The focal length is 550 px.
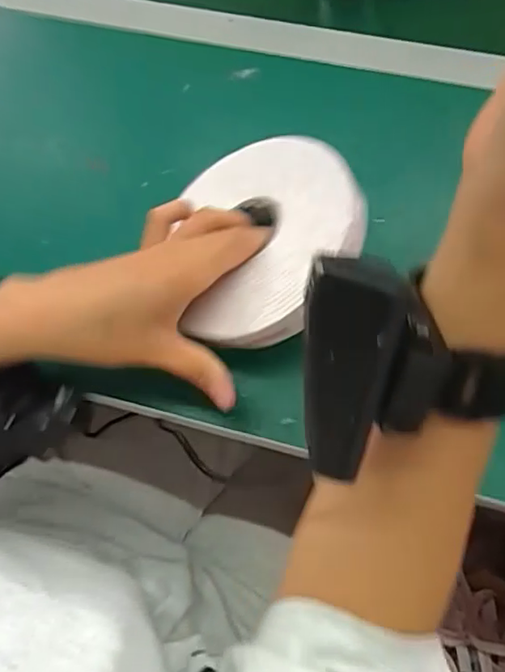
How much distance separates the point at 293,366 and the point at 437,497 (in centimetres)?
13.9

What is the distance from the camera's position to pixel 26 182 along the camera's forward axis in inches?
22.02

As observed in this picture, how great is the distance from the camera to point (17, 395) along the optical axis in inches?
11.73

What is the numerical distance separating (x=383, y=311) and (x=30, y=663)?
166mm

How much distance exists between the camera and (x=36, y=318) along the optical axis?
0.933 ft

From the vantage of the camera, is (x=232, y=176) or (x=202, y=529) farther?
(x=202, y=529)

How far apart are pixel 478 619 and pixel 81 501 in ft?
1.608

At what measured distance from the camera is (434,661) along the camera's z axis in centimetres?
21.7

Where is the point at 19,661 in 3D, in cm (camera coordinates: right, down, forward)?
(-7.5, 10.7, 20.3)

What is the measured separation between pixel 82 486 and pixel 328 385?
35.4 cm

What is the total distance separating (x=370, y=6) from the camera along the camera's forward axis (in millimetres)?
467

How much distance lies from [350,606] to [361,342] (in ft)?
0.388

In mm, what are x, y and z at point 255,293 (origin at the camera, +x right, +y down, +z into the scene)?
(3, -24, 300)

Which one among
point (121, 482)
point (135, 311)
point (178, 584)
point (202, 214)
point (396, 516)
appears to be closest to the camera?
point (396, 516)

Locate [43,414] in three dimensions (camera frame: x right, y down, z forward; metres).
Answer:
(-0.103, 0.038, 0.295)

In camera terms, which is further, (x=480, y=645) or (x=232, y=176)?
(x=480, y=645)

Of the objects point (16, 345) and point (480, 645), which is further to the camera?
point (480, 645)

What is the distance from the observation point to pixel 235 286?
0.304 meters

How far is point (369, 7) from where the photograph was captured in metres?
0.469

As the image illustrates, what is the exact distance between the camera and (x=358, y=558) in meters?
0.218

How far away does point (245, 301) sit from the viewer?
30.0 centimetres

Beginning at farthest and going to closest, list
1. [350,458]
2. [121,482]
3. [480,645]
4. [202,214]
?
[480,645]
[121,482]
[202,214]
[350,458]

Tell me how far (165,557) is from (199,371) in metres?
0.185
